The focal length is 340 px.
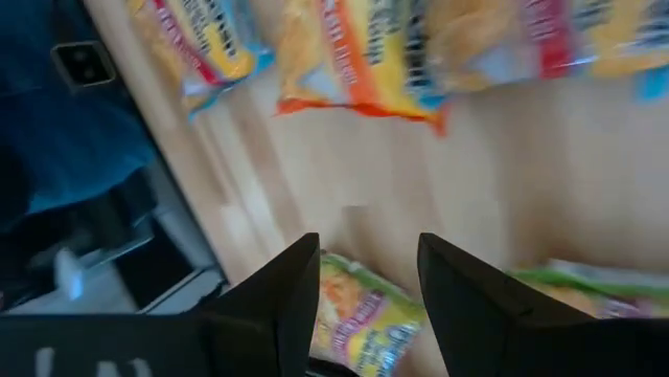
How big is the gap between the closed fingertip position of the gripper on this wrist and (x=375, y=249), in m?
0.202

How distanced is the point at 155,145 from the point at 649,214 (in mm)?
463

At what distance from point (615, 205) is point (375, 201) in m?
0.157

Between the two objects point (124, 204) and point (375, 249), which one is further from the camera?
point (124, 204)

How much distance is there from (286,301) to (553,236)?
21.6 cm

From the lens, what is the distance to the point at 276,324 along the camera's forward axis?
6.0 centimetres

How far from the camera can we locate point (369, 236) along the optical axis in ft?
0.996

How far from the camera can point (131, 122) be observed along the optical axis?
1.333 ft

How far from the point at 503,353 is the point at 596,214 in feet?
0.622

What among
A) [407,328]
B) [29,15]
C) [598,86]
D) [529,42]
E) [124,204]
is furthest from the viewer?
[124,204]

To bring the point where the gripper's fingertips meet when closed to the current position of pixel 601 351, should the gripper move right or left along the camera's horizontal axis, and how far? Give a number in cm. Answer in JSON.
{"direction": "right", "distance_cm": 2.1}

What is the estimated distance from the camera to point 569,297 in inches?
7.61

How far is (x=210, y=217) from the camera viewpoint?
1.383 feet

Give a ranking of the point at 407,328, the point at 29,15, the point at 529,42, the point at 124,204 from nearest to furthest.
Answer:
the point at 529,42 < the point at 407,328 < the point at 29,15 < the point at 124,204

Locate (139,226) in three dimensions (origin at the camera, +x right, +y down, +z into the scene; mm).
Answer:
(-760, 136, 1281)

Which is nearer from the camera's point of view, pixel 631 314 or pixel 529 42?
pixel 529 42

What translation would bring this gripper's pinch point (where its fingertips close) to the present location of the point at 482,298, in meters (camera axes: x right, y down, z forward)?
(0.018, 0.003, -0.043)

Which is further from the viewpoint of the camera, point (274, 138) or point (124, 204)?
point (124, 204)

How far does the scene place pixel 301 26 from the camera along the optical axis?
20.0cm

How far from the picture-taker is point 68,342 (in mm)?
35

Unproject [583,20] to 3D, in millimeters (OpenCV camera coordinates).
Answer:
(99, -69, 136)

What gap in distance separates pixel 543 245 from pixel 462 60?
0.143m

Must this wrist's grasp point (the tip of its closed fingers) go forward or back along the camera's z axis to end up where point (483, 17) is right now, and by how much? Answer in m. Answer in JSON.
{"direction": "forward", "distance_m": 0.040}

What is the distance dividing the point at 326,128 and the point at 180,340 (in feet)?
0.812

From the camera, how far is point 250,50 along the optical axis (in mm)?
248

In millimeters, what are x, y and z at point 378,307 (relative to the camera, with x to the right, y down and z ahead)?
(35, 103, 299)

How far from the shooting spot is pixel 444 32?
15.9cm
